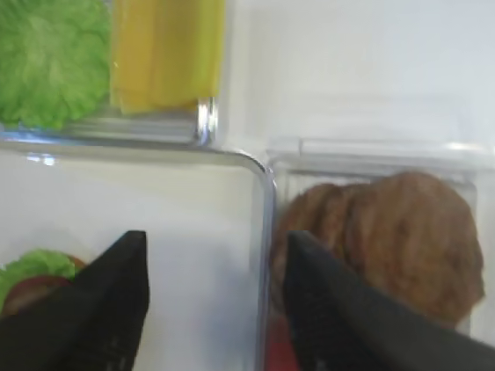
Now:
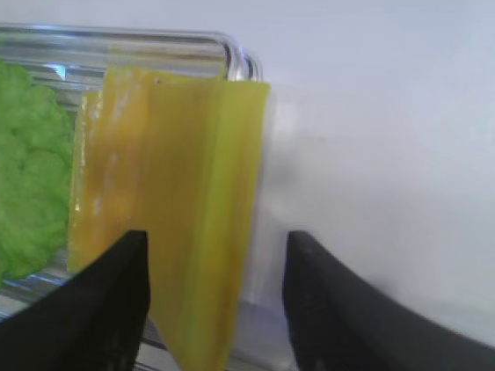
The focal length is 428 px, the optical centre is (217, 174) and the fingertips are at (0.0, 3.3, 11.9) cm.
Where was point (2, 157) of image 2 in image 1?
[60, 40]
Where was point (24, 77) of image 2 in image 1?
out of view
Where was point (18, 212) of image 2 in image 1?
[73, 75]
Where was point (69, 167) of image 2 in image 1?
[107, 41]
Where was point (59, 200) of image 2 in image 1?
[101, 63]
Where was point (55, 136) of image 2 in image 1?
[97, 21]
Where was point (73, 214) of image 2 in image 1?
[113, 70]
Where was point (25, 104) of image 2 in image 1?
[74, 2]
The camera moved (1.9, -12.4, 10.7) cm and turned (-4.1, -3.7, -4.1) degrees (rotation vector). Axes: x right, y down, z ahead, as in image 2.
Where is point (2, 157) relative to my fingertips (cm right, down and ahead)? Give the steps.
In image 1: (60, 40)
Lens distortion: small
Without the rotation = (60, 40) rotated by (4.1, 3.7, 4.1) degrees = (98, -1)
Disparity in y = -1 - 157 = -158 px
Pixels from centre = -1 - 174 = -175 px
Depth = (focal length * move down - pixels from centre * move ahead) / disparity = (428 * (-12.4) - (-175) * 10.7) / (-158) = (-5307.2 - (-1872.5)) / (-158) = -3434.7 / (-158) = 21.7 cm
Right of the camera = (x - centre x) * depth / focal length = (2 - 217) * 21.7 / 428 = -10.9 cm
Down from the camera = (y - centre y) * depth / focal length = (157 - 174) * 21.7 / 428 = -0.9 cm
From the fingertips = (right, down, depth) - fingertips = (-10.9, -0.9, 21.7) - (0.0, 3.3, 11.9) = (-10.9, -4.2, 9.8) cm
Between the fingers? no
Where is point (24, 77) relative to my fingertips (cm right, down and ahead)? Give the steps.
In image 1: out of view, so can't triangulate
Depth ~ 21.0 cm
Right of the camera = (x - centre x) * depth / focal length = (24 - 217) * 21.0 / 428 = -9.5 cm
Down from the camera = (y - centre y) * depth / focal length = (77 - 174) * 21.0 / 428 = -4.8 cm
From the fingertips = (right, down, depth) - fingertips = (-9.5, -4.8, 21.0) - (0.0, 3.3, 11.9) = (-9.5, -8.1, 9.1) cm
Between the fingers? no
